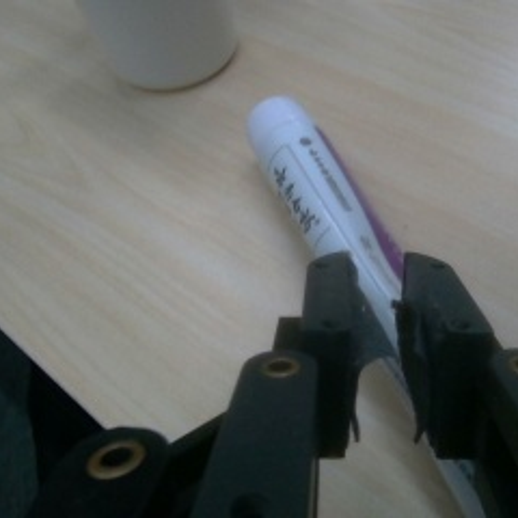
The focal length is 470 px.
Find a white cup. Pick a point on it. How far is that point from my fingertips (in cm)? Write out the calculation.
Where the fingertips would meet: pixel (368, 294), depth ≈ 11.2 cm
White cup: pixel (169, 37), depth ≈ 21.5 cm
Forward = object depth - fingertip depth = 21.5 - 11.2 = 10.3 cm
Right of the fingertips ≈ -8.3 cm
Down from the fingertips ≈ -11.1 cm
Straight-line distance = √(forward² + right² + down²) = √(10.3² + (-8.3)² + (-11.1)²) = 17.3 cm
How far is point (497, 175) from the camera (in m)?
0.198
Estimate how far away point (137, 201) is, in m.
0.201
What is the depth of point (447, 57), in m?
0.241
